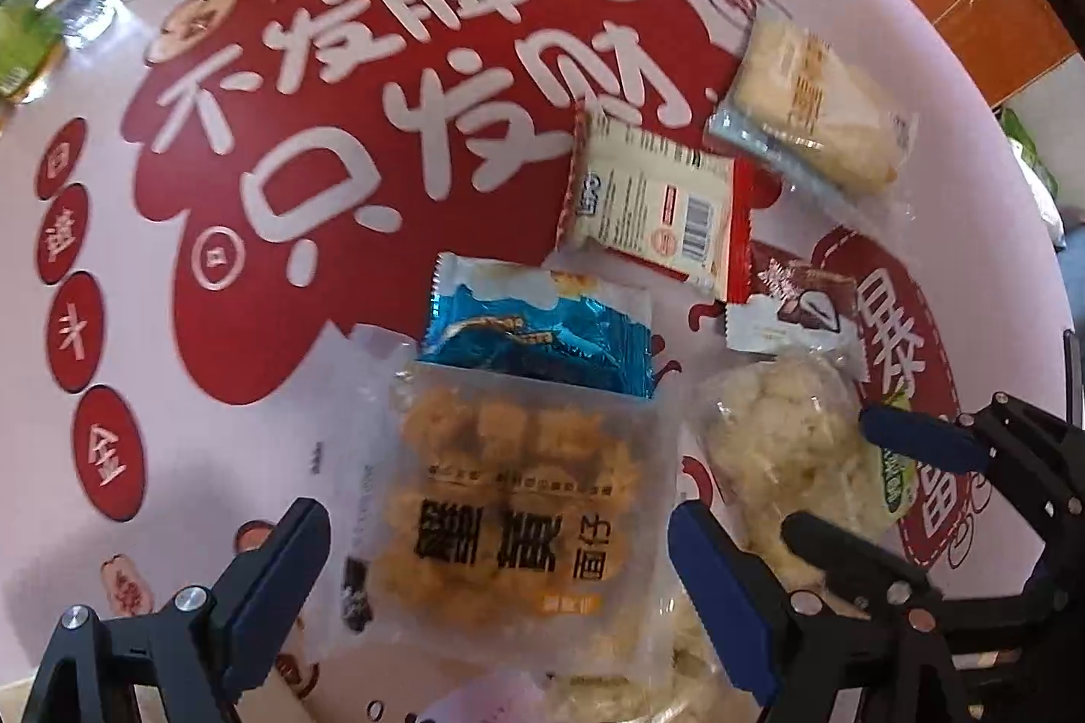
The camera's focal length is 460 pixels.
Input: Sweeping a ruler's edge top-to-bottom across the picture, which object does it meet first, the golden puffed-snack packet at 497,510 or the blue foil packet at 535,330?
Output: The blue foil packet.
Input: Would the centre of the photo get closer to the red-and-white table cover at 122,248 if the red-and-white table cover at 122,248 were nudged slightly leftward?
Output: No.
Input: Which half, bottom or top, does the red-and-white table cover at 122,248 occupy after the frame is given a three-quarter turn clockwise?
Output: Bottom.
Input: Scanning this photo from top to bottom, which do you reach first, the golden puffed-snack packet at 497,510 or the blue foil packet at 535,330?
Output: The blue foil packet.
